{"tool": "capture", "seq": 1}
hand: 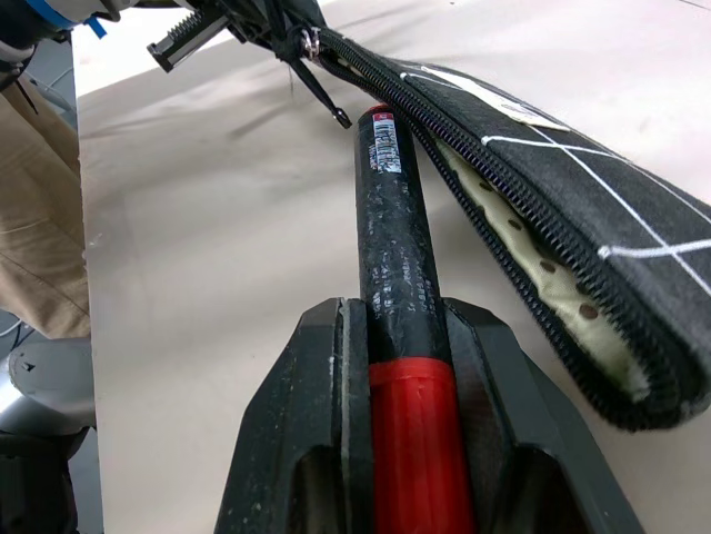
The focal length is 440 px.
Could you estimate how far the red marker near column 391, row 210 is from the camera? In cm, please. 10.3 cm
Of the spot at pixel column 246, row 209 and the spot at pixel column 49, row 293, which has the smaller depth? The spot at pixel column 246, row 209
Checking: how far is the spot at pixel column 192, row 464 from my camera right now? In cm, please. 16.3 cm
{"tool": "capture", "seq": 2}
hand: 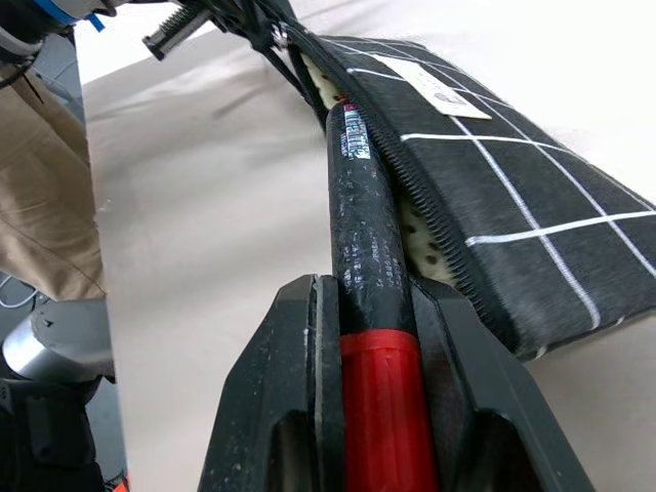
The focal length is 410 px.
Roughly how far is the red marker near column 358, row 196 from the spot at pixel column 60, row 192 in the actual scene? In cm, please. 82.2 cm
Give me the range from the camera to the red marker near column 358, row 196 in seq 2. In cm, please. 10.3 cm
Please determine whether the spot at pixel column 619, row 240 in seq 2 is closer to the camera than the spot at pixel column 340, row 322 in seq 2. No
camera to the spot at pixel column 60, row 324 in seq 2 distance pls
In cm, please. 37.2 cm
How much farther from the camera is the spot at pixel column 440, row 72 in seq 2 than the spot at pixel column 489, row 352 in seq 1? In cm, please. 12.6 cm
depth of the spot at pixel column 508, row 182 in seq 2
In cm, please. 12.1 cm
